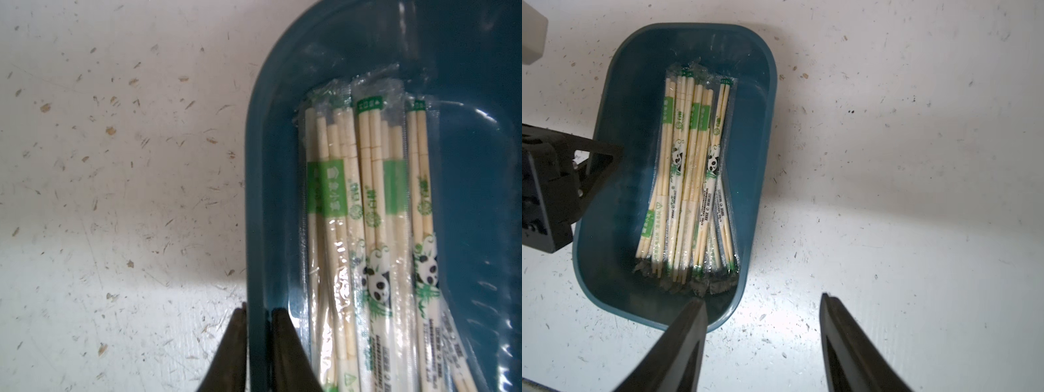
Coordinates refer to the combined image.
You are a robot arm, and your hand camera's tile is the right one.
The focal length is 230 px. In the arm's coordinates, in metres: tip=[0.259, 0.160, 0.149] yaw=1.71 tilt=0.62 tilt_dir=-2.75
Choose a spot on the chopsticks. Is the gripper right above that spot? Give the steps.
Chopsticks: at (690, 170)
Spot straight below the gripper: (783, 259)
Offset right in the image: about -0.101 m
Offset up in the image: about 0.087 m
Image right, in the arm's axes = (cos(yaw), sin(yaw)) = (cos(1.71), sin(1.71)) = (-0.139, 0.990)
Image up, in the arm's axes = (-sin(yaw), cos(yaw)) = (-0.990, -0.139)
Move = offset right * image right + offset up * image up = -0.101 * (-0.139, 0.990) + 0.087 * (-0.990, -0.139) = (-0.072, -0.112) m
New position = tip + move = (0.259, 0.160) + (-0.072, -0.112) = (0.187, 0.048) m
Length of the move = sqrt((-0.072)^2 + (-0.112)^2) = 0.133 m
Lined up (within 0.02 m)? 0.133 >= 0.02, so no
